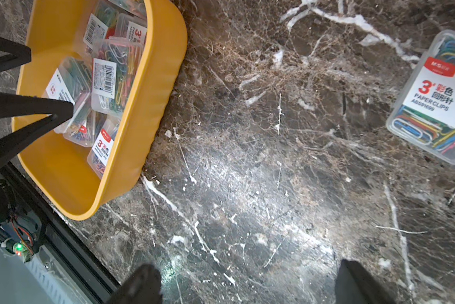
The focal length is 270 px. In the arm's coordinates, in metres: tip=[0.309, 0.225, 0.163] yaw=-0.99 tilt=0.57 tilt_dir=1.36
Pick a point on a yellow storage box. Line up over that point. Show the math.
Yellow storage box: at (52, 159)
Where the gripper would land: (321, 174)
Gap right in the picture ≈ -0.316 m
Gap up in the picture ≈ -0.007 m, after correcting for the viewing angle (in raw pixels, the point is above the landing spot)
Picture right, in the arm's axes = (cos(yaw), sin(yaw)) = (cos(-0.99), sin(-0.99)) = (0.549, -0.836)
Picture up, in the arm's axes = (-sin(yaw), cos(yaw)) = (0.836, 0.549)
Move = gap right × picture right + gap up × picture up = -0.316 × (0.549, -0.836) + (-0.007) × (0.836, 0.549) = (-0.179, 0.260) m
Target = tip + move = (0.309, 0.225) + (-0.179, 0.260) = (0.130, 0.485) m
Length of the move = √((-0.179)² + 0.260²) = 0.316 m
Lined up already (within 0.02 m)? 0.316 ≥ 0.02, so no
